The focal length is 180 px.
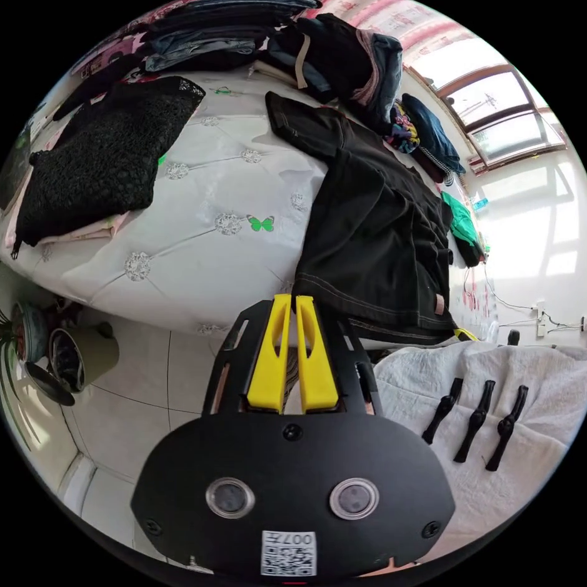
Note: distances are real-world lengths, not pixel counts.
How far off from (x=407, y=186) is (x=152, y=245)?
691mm

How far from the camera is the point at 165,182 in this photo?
19.1cm

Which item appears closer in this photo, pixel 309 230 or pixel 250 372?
pixel 250 372

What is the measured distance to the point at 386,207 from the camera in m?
0.343

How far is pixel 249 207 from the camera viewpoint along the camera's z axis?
0.240 m

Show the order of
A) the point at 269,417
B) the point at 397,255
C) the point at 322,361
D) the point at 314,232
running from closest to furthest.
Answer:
the point at 269,417 < the point at 322,361 < the point at 314,232 < the point at 397,255

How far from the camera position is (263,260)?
238mm

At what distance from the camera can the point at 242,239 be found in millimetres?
230

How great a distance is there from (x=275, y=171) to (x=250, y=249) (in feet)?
0.530

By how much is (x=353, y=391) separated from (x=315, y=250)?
8.85 inches

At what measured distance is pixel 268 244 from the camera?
24.4 centimetres

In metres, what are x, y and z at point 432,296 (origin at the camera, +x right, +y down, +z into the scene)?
(0.394, 0.006, 0.407)

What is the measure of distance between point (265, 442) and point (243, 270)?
0.207 m

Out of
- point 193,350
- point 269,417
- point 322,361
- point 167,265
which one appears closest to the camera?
point 269,417

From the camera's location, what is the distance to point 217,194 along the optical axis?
0.223 m

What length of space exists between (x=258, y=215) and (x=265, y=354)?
0.223 meters

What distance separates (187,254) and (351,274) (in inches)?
9.65

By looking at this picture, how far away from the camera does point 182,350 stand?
0.890 meters

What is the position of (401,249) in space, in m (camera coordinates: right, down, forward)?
(0.256, -0.106, 0.364)

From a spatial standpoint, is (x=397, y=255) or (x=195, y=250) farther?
(x=397, y=255)

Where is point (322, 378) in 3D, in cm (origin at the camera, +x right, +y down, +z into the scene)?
(1.2, 3.6, 6.8)

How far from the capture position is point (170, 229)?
0.190 meters

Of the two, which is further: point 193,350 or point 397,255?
point 193,350
